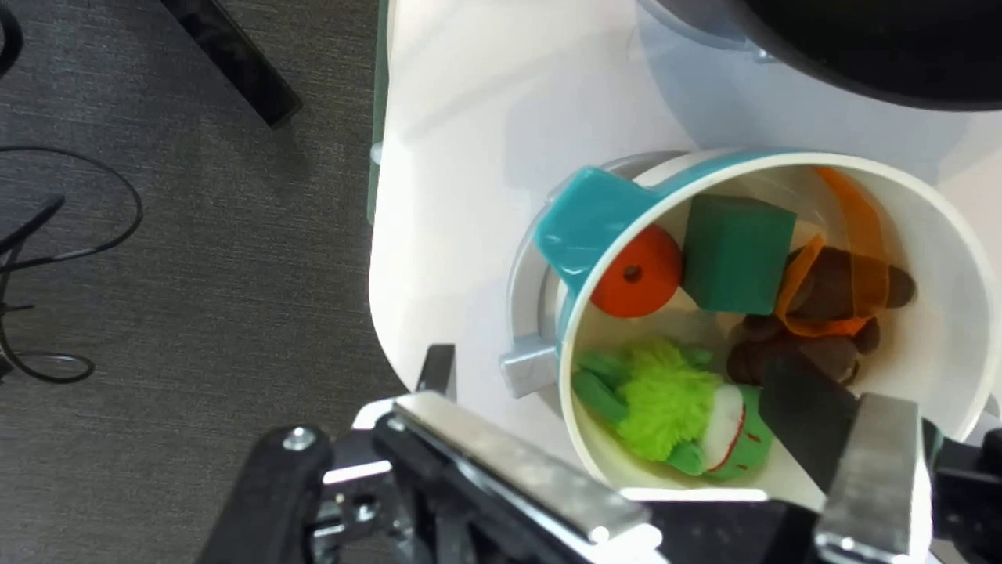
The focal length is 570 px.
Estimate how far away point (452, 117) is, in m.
0.23
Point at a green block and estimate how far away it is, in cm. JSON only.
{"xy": [739, 232], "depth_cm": 19.0}
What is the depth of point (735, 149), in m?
0.23
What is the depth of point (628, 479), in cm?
20.5
